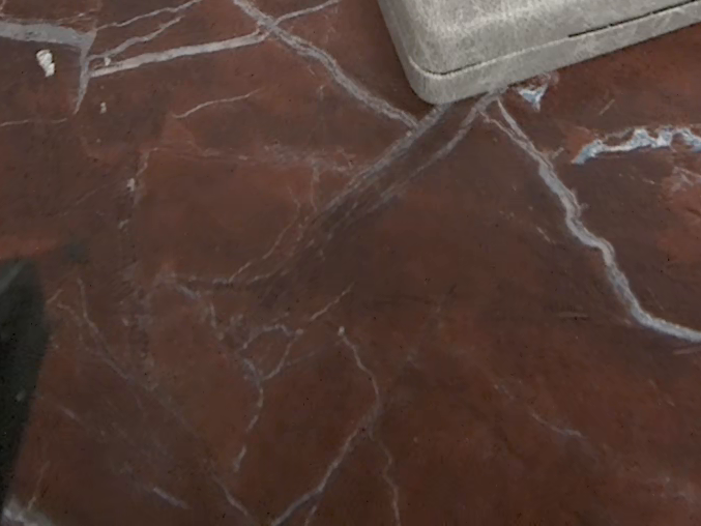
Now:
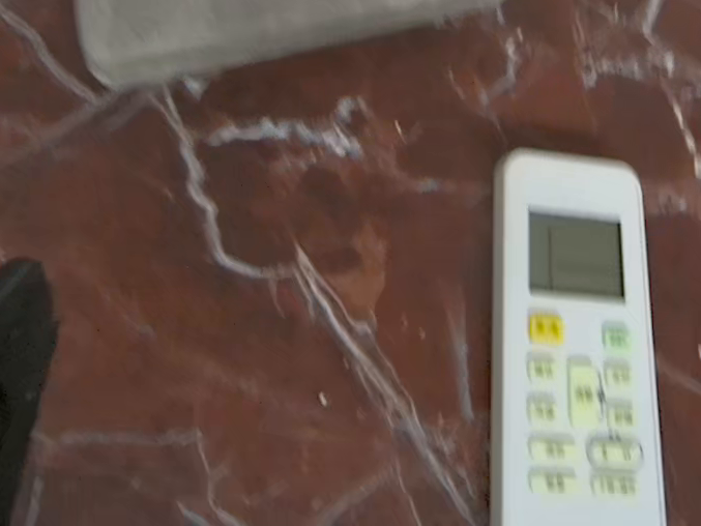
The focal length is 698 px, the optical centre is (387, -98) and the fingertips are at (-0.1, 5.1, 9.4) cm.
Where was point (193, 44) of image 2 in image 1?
[549, 4]
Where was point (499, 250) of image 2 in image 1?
out of view
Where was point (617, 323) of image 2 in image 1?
out of view
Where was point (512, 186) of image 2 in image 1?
out of view
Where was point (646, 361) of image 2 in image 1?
out of view
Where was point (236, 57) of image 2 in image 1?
[583, 40]
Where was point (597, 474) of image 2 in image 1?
out of view
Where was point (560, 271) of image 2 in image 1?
out of view
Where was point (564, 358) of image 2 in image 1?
out of view
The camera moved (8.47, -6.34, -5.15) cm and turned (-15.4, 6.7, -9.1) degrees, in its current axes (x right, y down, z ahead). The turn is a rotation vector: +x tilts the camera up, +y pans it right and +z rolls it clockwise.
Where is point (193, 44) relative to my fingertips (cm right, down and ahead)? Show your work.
Same point in image 1: (549, 4)
Lens distortion: small
With the camera's turn undone = (549, 4) rotated by (15.4, -6.7, 9.1) degrees = (461, -167)
Disparity in x = 461 − 193 = 268 px
Pixels from centre = 461 − 387 = 74 px
Depth = (focal length × move right − pixels from centre × move ahead) / disparity = (698 × 8.47 − 74 × (-5.15)) / 268 = (5912.06 − (-381.1)) / 268 = 6293.16 / 268 = 23.5 cm
Right of the camera ≈ -6.6 cm
Down from the camera ≈ 4.5 cm
Offset = (right, down, depth) − fingertips = (-6.6, 4.5, 23.5) − (-0.1, 5.1, 9.4) = (-6.5, -0.6, 14.1) cm
Between the fingers? no
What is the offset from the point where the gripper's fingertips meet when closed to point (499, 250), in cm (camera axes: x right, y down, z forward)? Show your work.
Same point in image 1: out of view, so can't triangulate
Depth by eye ≈ 24.7 cm
Right of the camera ≈ 4.0 cm
Down from the camera ≈ 11.5 cm
Offset = (right, down, depth) − fingertips = (4.0, 11.5, 24.7) − (-0.1, 5.1, 9.4) = (4.1, 6.4, 15.3) cm
Between the fingers? no
